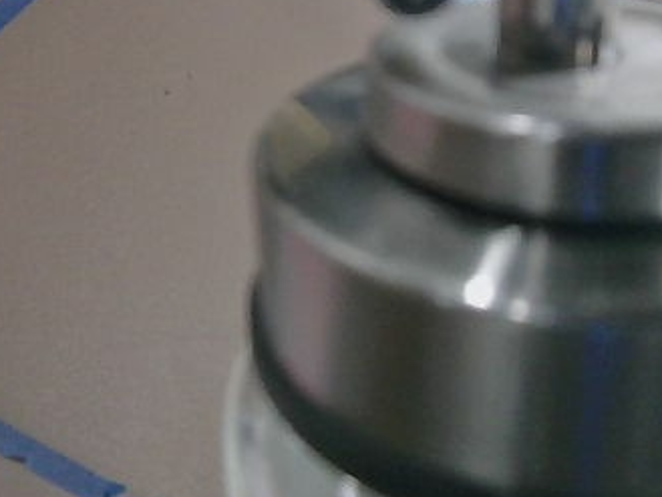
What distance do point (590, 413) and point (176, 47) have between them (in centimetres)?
32.9

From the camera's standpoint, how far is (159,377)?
13.78 inches

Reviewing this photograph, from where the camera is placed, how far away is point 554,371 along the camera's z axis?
181 mm

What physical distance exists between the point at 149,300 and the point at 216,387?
41mm

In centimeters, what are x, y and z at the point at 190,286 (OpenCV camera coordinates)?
(-5.6, 1.5, 38.1)

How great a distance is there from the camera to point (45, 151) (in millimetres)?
374

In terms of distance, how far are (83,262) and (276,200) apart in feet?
0.45

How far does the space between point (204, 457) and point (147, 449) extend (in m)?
0.02

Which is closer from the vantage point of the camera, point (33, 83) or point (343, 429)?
point (343, 429)

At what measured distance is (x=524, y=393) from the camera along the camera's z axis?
0.18 m

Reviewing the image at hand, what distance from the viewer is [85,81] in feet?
1.34

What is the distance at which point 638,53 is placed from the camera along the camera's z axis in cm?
23.3

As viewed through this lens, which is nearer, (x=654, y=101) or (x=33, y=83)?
(x=654, y=101)

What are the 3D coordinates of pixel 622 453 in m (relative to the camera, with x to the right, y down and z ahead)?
(0.059, 0.042, 0.188)

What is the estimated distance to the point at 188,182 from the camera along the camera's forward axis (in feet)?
1.35

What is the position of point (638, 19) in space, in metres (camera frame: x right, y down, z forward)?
(0.092, -0.068, 0.266)

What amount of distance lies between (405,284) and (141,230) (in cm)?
21.0

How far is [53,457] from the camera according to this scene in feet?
1.02

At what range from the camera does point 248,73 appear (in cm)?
48.1
